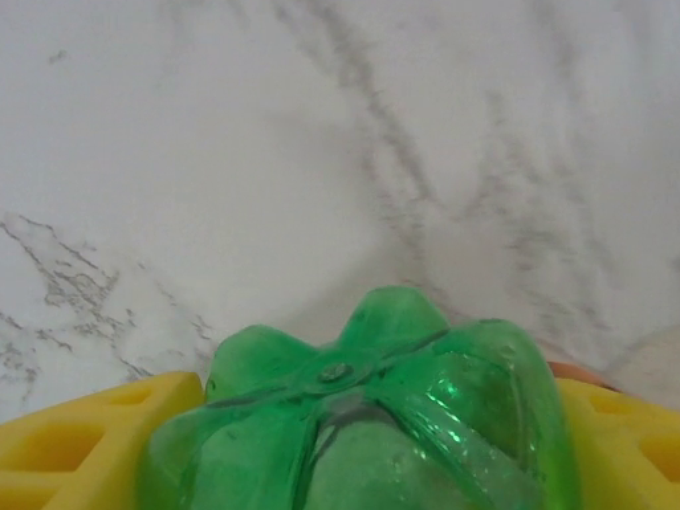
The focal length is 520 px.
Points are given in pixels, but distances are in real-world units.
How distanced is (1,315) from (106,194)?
47 millimetres

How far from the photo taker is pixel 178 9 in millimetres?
167

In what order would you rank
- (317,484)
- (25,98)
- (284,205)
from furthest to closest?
1. (284,205)
2. (25,98)
3. (317,484)

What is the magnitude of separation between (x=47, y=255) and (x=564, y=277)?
215mm

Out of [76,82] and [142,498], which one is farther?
[76,82]

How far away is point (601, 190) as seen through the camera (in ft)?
0.818

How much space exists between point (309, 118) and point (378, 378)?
13.5 centimetres

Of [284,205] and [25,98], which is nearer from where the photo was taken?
[25,98]

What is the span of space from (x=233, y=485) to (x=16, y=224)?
0.130m

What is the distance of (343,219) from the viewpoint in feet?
0.647

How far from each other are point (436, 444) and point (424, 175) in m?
0.156

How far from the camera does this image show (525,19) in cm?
22.1

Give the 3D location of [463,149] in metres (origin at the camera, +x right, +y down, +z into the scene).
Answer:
(0.052, -0.045, 0.215)

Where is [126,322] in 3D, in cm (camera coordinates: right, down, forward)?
(-6.9, 2.2, 17.1)

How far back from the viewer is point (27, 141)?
0.155 m

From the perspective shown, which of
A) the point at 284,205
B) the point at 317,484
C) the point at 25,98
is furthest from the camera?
the point at 284,205

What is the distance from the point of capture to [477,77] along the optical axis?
215mm

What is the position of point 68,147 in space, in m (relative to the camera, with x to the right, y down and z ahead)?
(-0.082, -0.033, 0.159)

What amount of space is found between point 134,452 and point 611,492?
0.208 ft

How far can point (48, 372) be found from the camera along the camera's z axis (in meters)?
0.164

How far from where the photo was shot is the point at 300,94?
0.609 feet

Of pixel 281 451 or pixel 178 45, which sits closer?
pixel 281 451

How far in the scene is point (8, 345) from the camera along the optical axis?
159mm
